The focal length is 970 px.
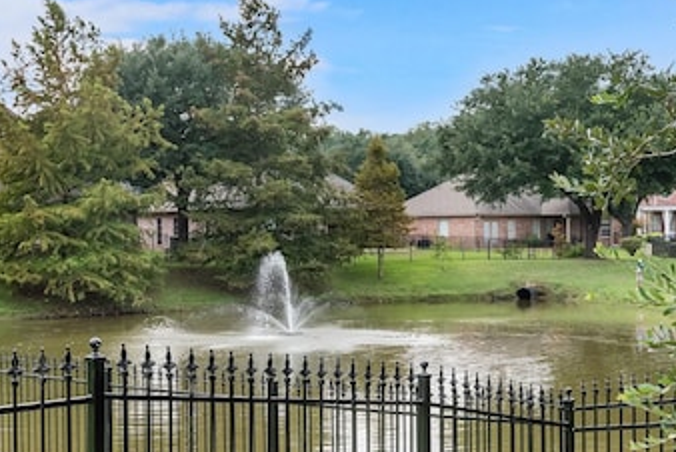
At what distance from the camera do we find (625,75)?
2481 mm

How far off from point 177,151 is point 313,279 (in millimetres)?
6772

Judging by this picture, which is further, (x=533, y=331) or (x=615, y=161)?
(x=533, y=331)

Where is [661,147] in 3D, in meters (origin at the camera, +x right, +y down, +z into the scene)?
(0.84, -0.21, 2.51)

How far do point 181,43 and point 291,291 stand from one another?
11146 millimetres

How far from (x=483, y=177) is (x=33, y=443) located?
109 ft

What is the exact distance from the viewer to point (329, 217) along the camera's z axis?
34.2 m

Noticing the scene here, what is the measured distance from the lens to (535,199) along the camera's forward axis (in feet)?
179

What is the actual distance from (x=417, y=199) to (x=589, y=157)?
56.4 metres

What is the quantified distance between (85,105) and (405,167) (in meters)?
36.5

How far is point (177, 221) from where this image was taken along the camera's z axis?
127 feet

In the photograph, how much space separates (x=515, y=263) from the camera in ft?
128

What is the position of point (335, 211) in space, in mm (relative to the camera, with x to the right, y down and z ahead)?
(-97, -528, 34240)

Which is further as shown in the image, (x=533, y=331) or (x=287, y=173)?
(x=287, y=173)

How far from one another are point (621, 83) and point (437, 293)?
1246 inches

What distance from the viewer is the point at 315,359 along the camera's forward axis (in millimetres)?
19199

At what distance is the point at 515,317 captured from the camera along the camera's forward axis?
28.2m

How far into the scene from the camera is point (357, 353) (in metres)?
20.0

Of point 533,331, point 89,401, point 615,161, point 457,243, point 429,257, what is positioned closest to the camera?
point 615,161

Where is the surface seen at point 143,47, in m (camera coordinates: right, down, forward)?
(-7.41, -6.81, 37.19)

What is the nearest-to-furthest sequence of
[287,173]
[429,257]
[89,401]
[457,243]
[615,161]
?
[615,161], [89,401], [287,173], [429,257], [457,243]

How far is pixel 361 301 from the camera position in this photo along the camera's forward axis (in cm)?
3300

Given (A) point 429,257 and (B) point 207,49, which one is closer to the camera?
(B) point 207,49
